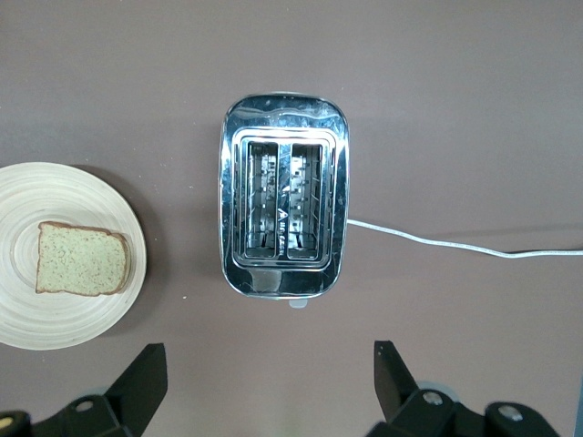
Where along the depth axis is the toaster, counting from the camera in mm?
Looks like 422 mm.

How much is the width of the bread in mm?
I'd put it at 153 mm.

What's the depth of the plate in this frame in mm?
Around 563 mm.

